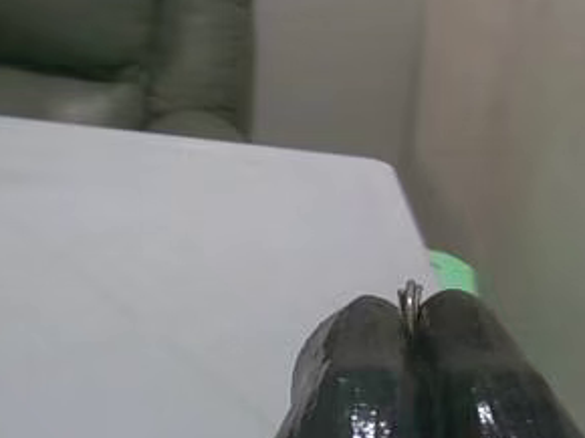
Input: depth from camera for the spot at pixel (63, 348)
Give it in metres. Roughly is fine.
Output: 0.36 metres
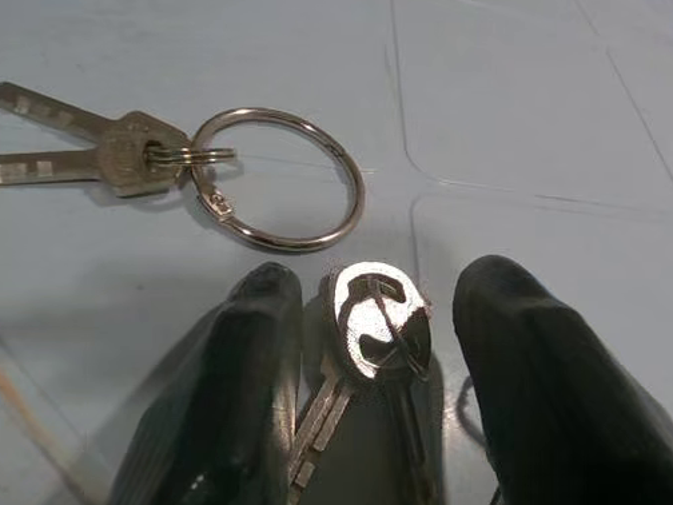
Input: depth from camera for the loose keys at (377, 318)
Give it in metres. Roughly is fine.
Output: 0.11 metres
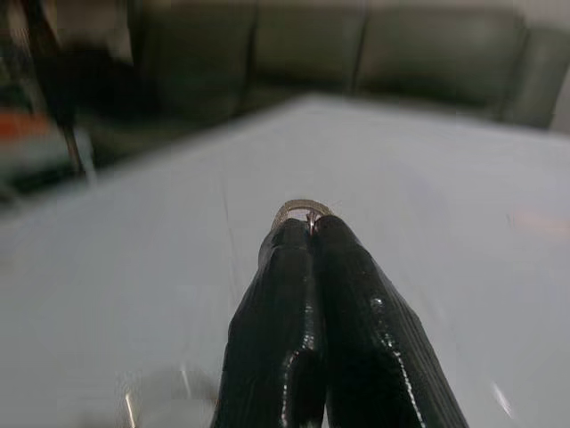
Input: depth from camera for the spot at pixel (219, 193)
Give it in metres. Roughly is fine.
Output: 0.33 metres
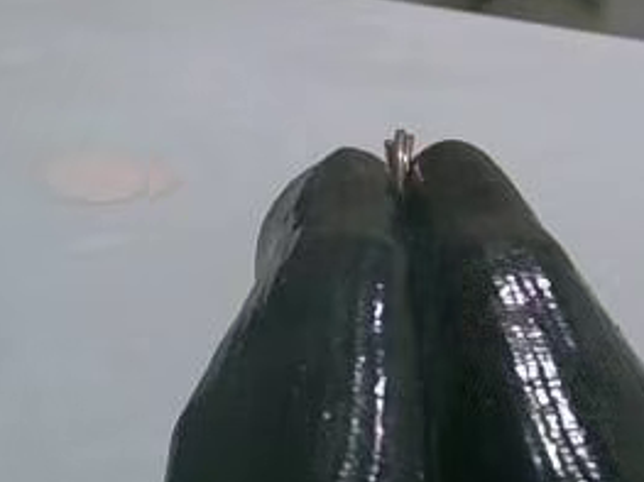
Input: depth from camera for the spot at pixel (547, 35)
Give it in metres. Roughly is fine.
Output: 0.79 metres
